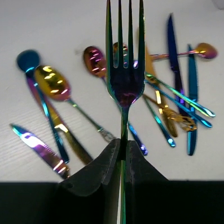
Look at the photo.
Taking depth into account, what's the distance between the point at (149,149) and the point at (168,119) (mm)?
around 62 millimetres
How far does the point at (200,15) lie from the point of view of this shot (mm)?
around 442 millimetres
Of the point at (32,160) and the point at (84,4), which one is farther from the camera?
the point at (84,4)
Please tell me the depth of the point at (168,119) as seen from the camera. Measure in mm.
around 380 millimetres
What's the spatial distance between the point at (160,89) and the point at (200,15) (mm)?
around 190 millimetres
